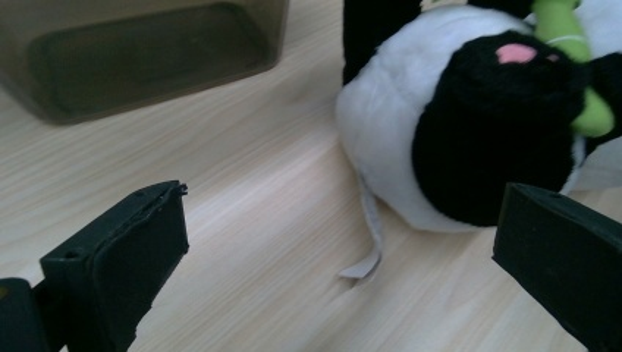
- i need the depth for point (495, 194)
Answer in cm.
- 13.9cm
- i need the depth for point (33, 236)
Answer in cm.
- 18.0cm
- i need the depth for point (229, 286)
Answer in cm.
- 17.5cm
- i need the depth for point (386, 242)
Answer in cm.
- 19.9cm
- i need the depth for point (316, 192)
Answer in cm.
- 21.3cm
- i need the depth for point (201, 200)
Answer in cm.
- 20.2cm
